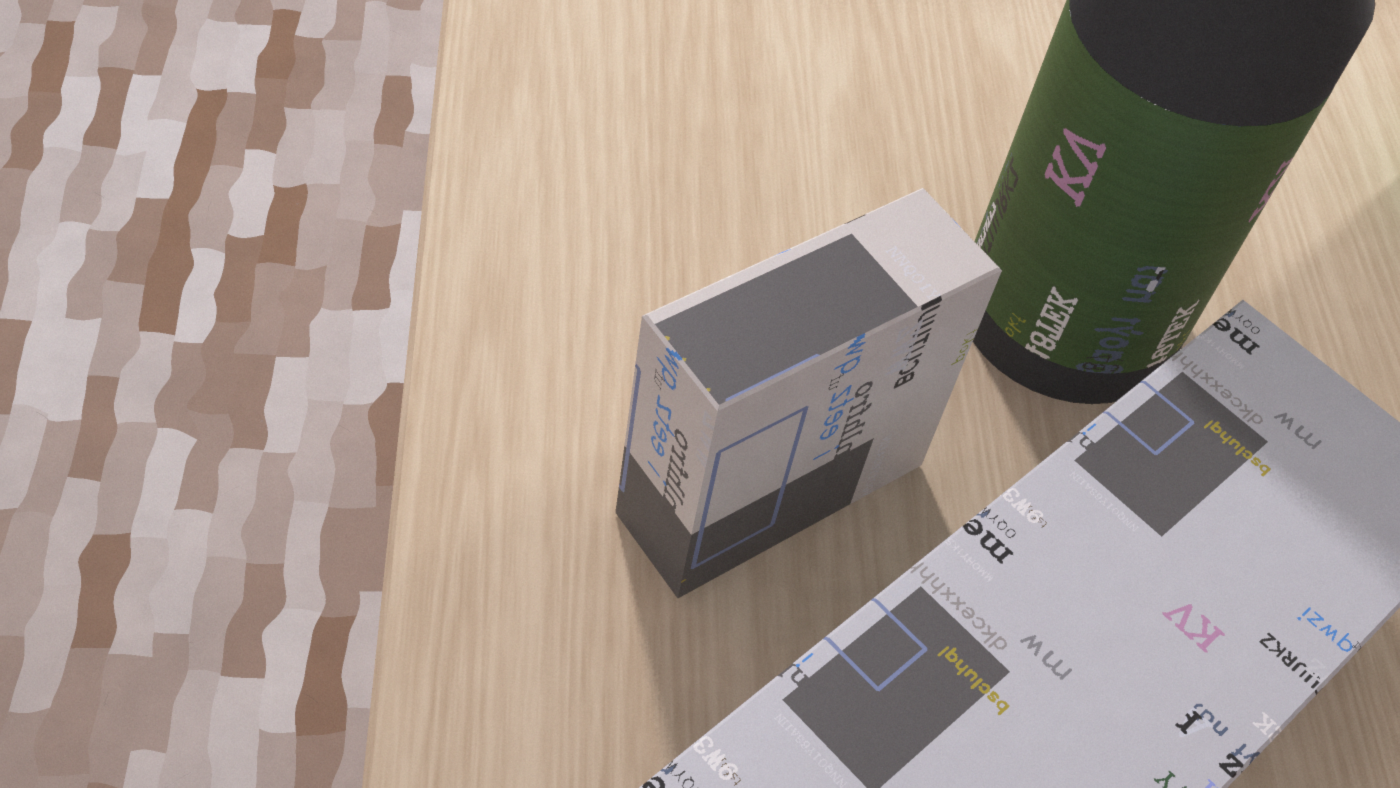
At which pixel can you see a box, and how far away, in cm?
[796, 386], 35.4 cm

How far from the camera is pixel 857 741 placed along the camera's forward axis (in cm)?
30.8

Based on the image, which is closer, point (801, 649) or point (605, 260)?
point (801, 649)

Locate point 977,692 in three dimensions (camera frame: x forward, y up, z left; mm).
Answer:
(318, -59, -55)

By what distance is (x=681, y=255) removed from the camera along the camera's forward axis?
475mm

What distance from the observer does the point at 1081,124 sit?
0.390 metres

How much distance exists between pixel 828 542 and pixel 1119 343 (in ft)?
0.320

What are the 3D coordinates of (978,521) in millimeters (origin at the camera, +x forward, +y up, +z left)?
(341, -27, -60)

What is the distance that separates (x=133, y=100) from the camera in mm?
1442

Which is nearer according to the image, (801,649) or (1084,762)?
(1084,762)

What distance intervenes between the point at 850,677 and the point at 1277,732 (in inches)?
3.43

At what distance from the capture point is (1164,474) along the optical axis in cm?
35.4

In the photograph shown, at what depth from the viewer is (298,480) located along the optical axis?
123.0 cm

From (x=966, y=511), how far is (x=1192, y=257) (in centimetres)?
8.9

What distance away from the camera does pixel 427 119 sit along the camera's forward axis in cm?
147.0

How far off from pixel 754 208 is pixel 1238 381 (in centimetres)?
16.9

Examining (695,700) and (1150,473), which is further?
(695,700)

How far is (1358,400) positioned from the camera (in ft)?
1.225
